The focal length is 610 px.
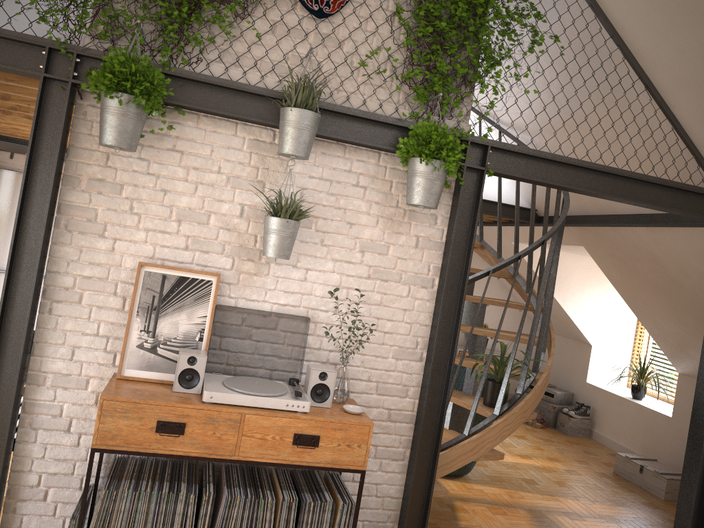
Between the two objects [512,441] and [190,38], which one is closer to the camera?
[190,38]

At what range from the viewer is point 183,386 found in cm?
293

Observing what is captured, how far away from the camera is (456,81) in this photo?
3512mm

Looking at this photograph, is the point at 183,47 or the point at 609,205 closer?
the point at 183,47

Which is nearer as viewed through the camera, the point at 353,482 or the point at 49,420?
the point at 49,420

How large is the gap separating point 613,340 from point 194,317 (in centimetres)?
632

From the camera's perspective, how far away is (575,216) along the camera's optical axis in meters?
5.70

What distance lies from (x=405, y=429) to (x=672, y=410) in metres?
4.68

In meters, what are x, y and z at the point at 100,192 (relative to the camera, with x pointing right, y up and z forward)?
(-1.27, 0.23, 3.08)

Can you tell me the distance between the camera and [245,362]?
3231mm

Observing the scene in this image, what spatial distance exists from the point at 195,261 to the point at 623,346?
21.2 ft

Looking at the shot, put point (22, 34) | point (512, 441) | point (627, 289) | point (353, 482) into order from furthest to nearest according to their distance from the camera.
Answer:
point (512, 441) → point (627, 289) → point (353, 482) → point (22, 34)

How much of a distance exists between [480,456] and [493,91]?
2.19 metres

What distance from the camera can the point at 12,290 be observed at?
2.95 m

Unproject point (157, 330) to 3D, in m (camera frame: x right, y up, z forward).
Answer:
(-0.98, -0.46, 3.07)

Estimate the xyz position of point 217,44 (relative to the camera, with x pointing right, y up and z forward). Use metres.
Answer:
(-0.70, 1.02, 3.19)

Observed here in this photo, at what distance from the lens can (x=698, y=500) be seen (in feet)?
12.9

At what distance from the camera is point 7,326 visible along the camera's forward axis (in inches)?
116

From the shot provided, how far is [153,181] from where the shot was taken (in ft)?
10.3

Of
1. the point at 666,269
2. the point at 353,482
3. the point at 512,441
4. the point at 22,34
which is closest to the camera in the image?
the point at 22,34

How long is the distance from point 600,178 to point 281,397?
7.53ft

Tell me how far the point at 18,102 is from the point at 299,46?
219 cm

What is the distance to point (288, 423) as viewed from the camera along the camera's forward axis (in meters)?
2.86
